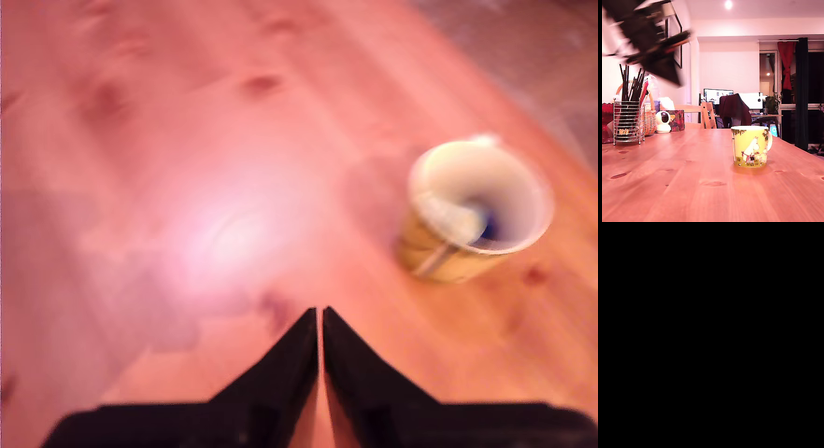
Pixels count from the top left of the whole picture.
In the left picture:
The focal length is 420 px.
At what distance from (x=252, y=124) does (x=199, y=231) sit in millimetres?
113

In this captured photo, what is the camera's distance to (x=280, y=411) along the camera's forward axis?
0.225ft

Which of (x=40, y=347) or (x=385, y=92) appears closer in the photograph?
(x=40, y=347)

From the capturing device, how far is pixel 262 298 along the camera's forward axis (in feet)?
1.006

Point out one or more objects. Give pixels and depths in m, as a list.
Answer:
- cup [477, 224]: 0.301 m

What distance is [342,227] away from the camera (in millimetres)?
337

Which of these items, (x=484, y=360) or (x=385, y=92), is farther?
(x=385, y=92)

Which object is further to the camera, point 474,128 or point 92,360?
point 474,128

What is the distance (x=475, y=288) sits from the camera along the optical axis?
12.62 inches

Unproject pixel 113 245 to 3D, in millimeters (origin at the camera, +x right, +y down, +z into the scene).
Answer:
(-141, 13, 318)

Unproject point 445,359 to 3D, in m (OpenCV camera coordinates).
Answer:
(0.100, 0.093, 0.295)

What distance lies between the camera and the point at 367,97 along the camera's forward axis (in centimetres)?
40.0

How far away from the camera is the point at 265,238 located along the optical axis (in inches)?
12.92

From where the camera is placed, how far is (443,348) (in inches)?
11.76

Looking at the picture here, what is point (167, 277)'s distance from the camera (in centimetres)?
30.9

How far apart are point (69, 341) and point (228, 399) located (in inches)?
10.05

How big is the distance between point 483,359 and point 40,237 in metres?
0.333

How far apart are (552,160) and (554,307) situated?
0.139 metres
